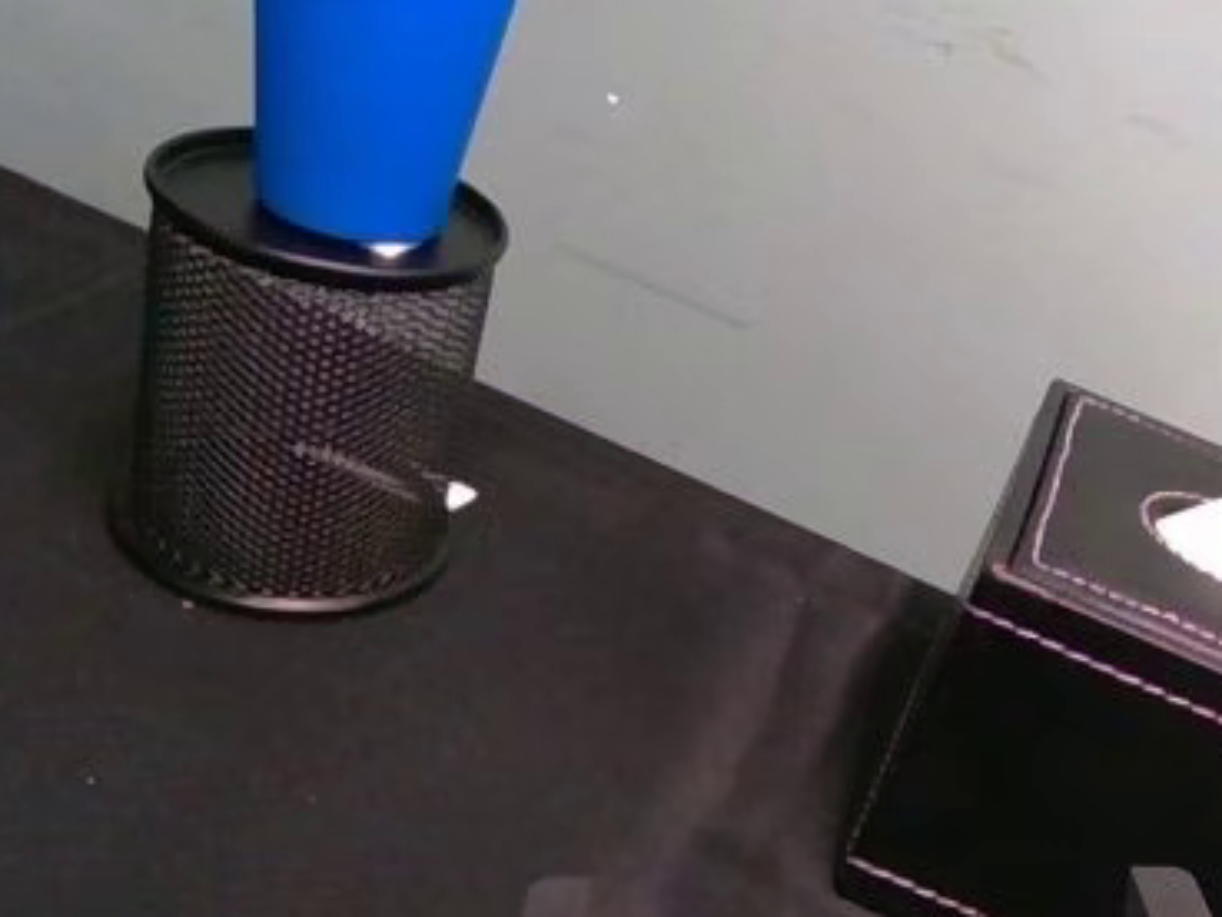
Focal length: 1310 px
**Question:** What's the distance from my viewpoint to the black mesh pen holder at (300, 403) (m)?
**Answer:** Depth: 0.300 m.

